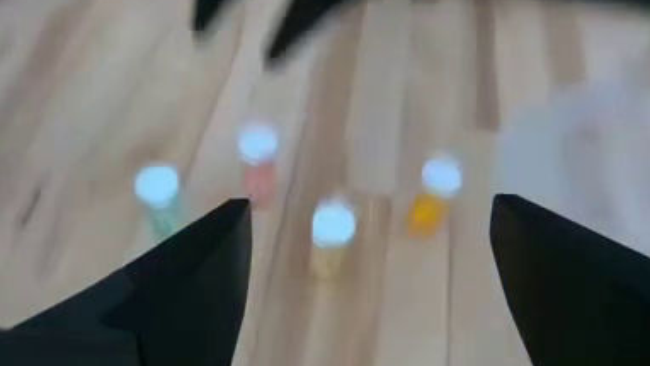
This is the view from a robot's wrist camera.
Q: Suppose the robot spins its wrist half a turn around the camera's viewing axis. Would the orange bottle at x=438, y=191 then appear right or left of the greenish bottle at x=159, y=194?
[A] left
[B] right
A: A
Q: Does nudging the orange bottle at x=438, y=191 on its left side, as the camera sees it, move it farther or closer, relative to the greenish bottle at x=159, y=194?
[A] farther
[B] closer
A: A
